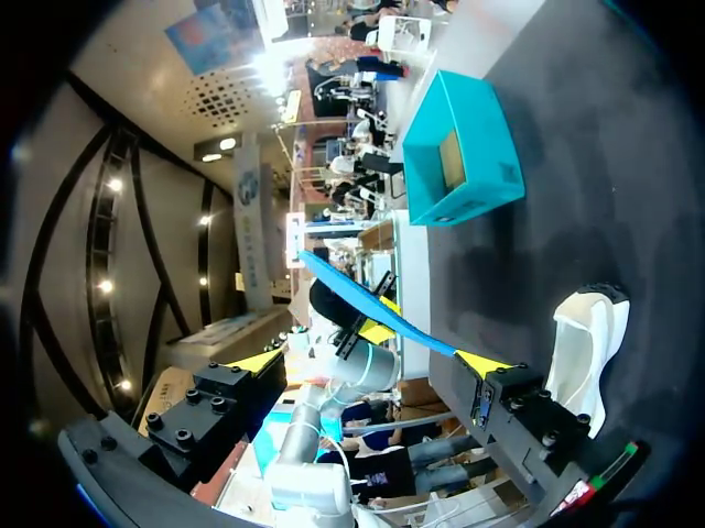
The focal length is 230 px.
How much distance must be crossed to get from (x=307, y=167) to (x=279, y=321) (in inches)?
182.50

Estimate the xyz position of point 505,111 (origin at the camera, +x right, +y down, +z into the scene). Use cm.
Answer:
(29.4, -34.3, 34.7)

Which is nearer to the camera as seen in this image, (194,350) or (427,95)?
(427,95)

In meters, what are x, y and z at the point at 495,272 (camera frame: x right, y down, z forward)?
(0.297, 0.004, 0.487)

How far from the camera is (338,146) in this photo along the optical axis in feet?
18.826

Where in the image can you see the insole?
[358, 298]

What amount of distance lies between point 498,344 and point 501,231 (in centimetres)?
26.4

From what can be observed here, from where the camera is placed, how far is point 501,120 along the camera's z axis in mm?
351

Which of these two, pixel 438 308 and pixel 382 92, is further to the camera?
pixel 382 92

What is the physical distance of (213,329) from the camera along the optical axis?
203.64 inches

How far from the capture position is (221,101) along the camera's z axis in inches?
150.41

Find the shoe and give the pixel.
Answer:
[584, 341]

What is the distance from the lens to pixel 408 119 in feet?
10.051

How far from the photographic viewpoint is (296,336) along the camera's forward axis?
2.066m

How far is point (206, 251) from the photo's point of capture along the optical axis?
5397 mm

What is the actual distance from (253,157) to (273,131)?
0.932 meters

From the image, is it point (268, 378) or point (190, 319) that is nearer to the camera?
point (268, 378)

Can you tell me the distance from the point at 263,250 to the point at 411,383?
586.0cm

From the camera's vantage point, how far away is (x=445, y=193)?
709mm
